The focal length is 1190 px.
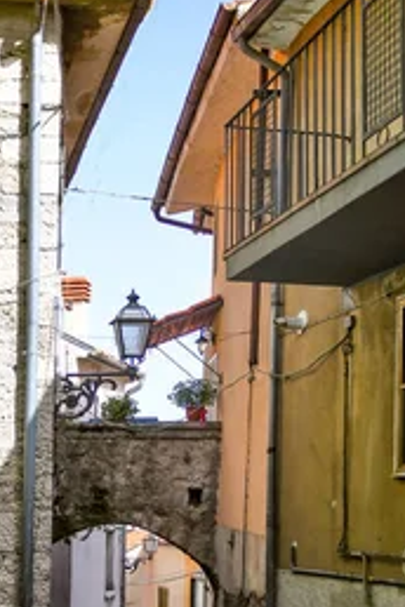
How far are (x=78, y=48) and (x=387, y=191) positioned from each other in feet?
15.9

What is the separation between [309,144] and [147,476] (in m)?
4.77

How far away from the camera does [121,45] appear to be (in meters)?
11.3

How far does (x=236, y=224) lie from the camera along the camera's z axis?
10.7 m

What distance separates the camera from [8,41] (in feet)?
33.9

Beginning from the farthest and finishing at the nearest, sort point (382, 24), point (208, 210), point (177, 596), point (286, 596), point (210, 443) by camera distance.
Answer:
point (177, 596)
point (208, 210)
point (210, 443)
point (286, 596)
point (382, 24)

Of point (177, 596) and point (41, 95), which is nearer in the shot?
point (41, 95)

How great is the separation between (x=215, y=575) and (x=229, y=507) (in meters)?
1.24

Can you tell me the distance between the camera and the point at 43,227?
1003 cm

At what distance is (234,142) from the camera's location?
13.3m

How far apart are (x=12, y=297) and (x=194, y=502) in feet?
14.6

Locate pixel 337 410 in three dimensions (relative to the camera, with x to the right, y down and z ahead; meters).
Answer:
(1.17, 0.93, 10.32)

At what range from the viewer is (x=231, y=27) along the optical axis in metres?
12.0

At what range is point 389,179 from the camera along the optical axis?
7.19 m

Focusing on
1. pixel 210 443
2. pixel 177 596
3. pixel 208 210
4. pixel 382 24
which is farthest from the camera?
pixel 177 596

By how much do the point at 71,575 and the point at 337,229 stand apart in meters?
13.0

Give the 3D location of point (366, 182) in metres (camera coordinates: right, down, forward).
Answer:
(1.00, -0.74, 7.47)

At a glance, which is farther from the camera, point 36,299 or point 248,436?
point 248,436

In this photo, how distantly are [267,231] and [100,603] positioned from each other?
15261mm

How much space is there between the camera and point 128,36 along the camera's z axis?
11.2m

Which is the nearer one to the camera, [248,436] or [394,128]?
[394,128]

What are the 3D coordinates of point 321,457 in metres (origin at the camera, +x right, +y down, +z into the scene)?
(1.06, 1.38, 10.64)

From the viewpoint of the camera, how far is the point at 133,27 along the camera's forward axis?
10975 millimetres
